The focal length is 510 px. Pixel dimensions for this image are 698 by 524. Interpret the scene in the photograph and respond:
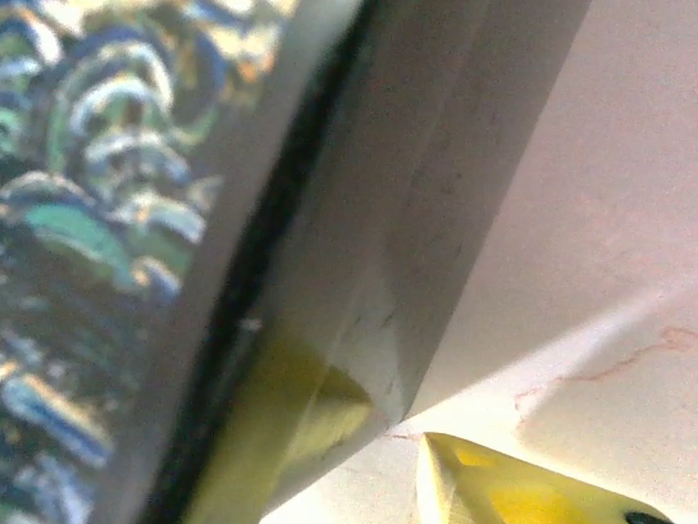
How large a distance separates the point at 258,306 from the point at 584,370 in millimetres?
73

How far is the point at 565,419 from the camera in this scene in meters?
0.09

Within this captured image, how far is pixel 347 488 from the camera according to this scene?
10.6 centimetres

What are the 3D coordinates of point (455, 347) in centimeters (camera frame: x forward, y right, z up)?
(10.2, 2.1, -1.7)

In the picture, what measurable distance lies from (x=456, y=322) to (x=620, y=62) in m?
0.06

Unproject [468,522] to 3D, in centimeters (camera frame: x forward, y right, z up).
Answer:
(6.5, 1.6, -3.4)

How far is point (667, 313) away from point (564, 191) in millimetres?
28

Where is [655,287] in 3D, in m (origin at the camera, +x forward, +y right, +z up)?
(0.091, 0.054, -0.005)

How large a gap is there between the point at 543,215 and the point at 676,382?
37 mm

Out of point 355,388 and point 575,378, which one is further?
point 575,378

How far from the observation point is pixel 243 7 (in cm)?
4.2

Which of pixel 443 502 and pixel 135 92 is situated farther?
pixel 443 502

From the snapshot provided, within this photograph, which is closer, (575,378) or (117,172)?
(117,172)

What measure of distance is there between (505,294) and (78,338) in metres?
0.08

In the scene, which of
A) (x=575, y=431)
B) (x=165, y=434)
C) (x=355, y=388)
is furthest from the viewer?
(x=575, y=431)

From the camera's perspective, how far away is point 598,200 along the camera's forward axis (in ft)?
0.32

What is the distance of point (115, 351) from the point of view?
1.68 inches

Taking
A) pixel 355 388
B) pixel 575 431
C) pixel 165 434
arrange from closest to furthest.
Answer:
pixel 165 434 → pixel 355 388 → pixel 575 431

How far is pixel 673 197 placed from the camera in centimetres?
9.2

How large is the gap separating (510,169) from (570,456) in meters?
0.05

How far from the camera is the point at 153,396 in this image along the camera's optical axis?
4.2cm

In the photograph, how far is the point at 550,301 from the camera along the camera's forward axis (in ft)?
0.32

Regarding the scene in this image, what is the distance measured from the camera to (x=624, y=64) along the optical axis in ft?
0.32
